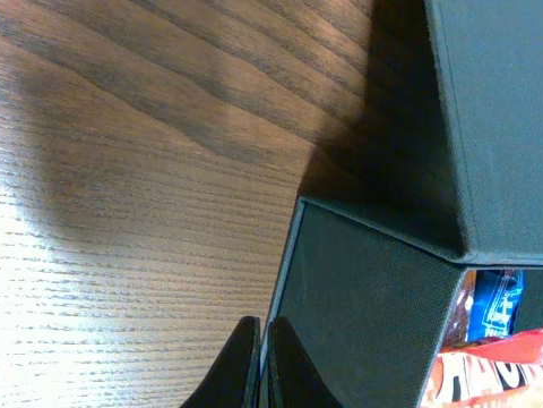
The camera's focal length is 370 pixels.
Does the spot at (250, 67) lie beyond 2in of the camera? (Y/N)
Y.
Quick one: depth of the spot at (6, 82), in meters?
0.105
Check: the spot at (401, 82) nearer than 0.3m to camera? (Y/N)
Y.
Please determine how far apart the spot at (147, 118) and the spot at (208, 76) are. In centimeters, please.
2.8
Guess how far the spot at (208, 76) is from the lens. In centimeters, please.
13.5
